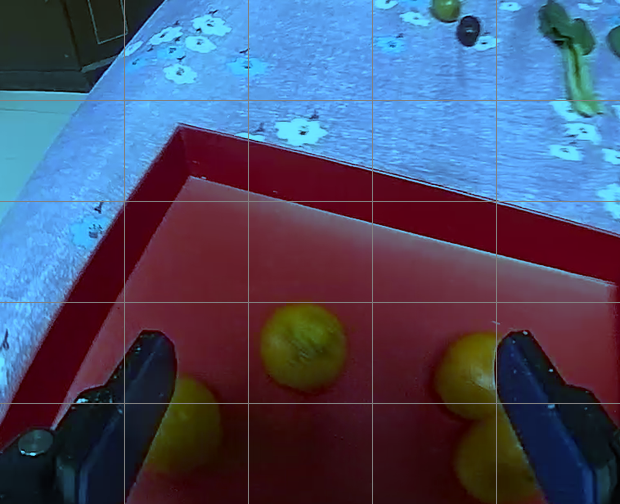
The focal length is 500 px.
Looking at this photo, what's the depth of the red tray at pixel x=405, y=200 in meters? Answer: 0.22
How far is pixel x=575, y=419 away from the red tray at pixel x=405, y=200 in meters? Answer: 0.16
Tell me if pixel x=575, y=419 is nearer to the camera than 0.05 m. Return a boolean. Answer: False
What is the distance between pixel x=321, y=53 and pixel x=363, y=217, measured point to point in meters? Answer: 0.15
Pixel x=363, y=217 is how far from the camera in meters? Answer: 0.24
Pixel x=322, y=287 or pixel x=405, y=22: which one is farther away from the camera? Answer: pixel x=405, y=22
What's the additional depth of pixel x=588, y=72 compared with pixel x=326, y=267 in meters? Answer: 0.10
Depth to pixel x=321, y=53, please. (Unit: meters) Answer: 0.32
